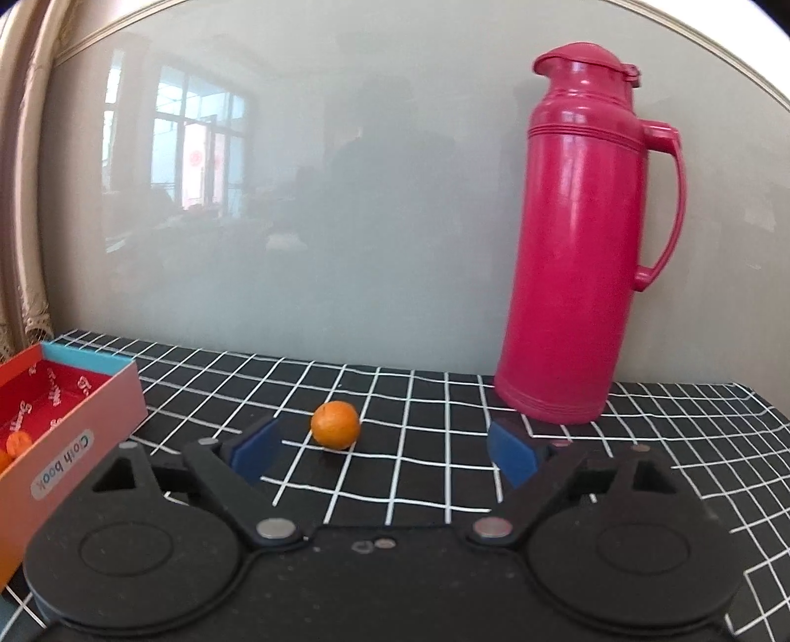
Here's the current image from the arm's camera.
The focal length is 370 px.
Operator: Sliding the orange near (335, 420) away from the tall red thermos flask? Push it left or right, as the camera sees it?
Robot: left
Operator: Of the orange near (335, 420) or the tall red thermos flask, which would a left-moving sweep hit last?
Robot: the orange
